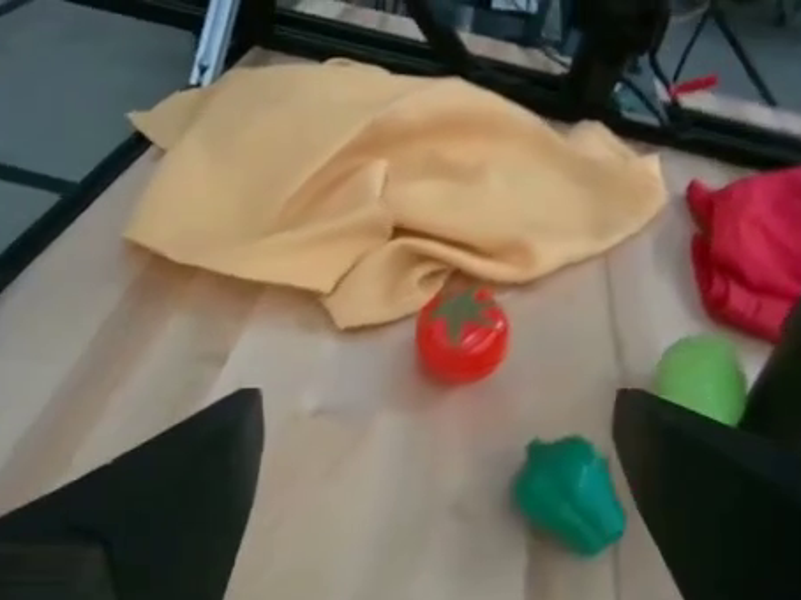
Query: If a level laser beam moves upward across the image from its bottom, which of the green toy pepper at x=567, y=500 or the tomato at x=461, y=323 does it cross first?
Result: the green toy pepper
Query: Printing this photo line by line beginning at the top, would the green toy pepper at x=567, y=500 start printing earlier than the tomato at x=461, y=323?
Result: no
